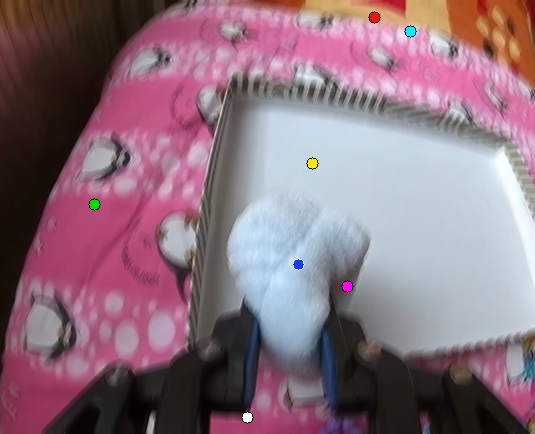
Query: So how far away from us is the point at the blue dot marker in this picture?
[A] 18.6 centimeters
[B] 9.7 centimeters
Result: B
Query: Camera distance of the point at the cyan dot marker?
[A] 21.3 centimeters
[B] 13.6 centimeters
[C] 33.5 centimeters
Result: C
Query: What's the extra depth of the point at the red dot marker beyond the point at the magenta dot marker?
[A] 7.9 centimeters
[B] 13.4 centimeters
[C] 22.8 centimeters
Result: C
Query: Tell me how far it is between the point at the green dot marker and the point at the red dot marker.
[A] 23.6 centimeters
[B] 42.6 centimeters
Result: B
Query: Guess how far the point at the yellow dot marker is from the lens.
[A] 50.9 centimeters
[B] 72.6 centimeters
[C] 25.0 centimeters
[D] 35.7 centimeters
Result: C
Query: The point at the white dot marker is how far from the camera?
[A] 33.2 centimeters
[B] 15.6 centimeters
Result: B
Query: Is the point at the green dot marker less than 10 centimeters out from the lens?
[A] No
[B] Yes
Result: A
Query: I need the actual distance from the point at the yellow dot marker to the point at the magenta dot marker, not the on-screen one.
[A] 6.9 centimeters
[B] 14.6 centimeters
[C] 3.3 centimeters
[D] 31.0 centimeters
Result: B
